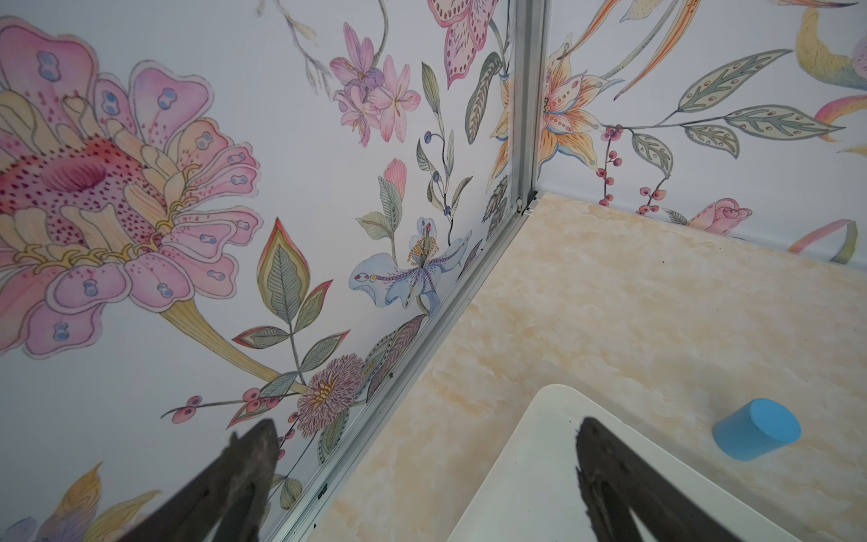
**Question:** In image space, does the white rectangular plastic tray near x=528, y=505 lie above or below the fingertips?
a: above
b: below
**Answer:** b: below

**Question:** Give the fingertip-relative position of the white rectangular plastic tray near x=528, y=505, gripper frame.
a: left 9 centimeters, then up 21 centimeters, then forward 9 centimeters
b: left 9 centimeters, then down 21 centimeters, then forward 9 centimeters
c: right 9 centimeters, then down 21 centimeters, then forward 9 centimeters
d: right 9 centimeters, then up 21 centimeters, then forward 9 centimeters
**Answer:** c: right 9 centimeters, then down 21 centimeters, then forward 9 centimeters

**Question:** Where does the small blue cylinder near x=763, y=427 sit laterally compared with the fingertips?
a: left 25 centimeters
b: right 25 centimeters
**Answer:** b: right 25 centimeters

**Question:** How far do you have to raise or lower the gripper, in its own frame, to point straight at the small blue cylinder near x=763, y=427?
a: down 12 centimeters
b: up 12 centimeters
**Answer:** a: down 12 centimeters

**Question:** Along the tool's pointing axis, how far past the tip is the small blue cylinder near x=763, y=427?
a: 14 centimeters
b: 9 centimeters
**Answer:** b: 9 centimeters

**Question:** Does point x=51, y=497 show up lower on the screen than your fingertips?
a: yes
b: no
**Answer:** a: yes

